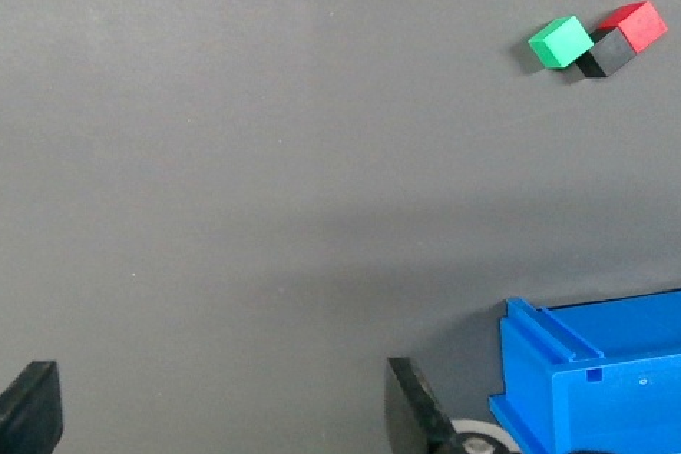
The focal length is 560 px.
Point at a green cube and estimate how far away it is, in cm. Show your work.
Pixel: (562, 40)
Endpoints: (548, 24), (574, 60)
Size in pixels = √((574 − 548)² + (60 − 24)²) = 44 px
Real size ≈ 4.3 cm
Distance from the camera = focal length × real size ÷ size in pixels = 560 × 4.3 ÷ 44 = 54.7 cm
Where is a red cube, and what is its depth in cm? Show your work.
Pixel: (638, 22)
Endpoints: (619, 9), (648, 44)
Size in pixels = √((648 − 619)² + (44 − 9)²) = 45 px
Real size ≈ 4.4 cm
Distance from the camera = focal length × real size ÷ size in pixels = 560 × 4.4 ÷ 45 = 54.8 cm
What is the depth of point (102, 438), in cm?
63.6
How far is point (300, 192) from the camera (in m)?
0.582
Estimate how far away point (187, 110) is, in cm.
56.5
